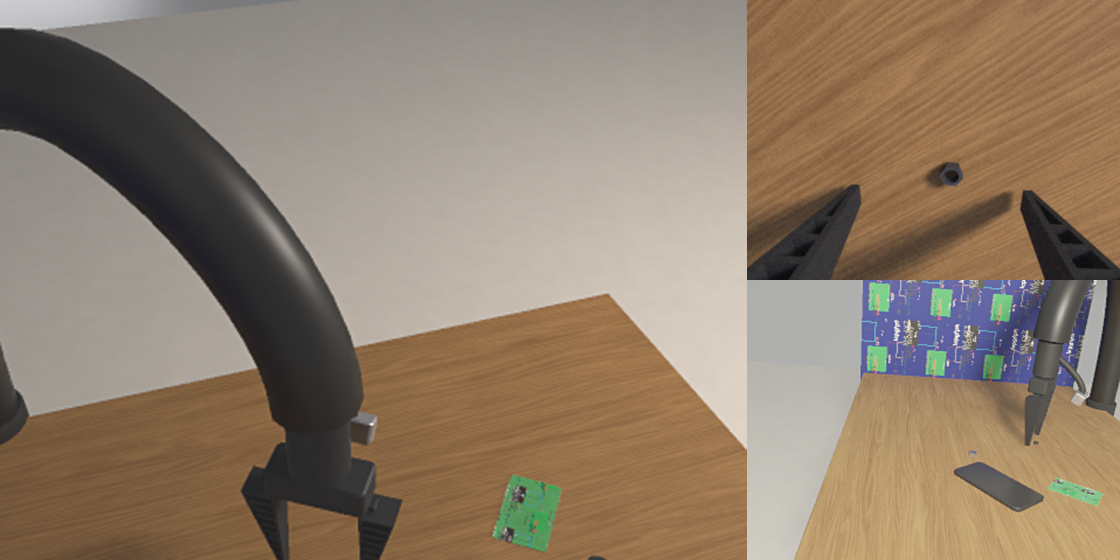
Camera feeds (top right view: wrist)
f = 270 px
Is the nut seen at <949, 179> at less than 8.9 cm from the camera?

No.

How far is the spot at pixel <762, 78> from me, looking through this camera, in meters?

I'd say 0.118 m.

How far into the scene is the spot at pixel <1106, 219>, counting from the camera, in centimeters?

It's roughly 13.7 cm from the lens.

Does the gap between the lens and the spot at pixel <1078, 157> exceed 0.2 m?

No.

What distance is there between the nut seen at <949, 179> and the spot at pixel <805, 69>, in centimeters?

I'd say 7.9 cm.

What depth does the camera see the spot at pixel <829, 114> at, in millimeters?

Maybe 123 mm.

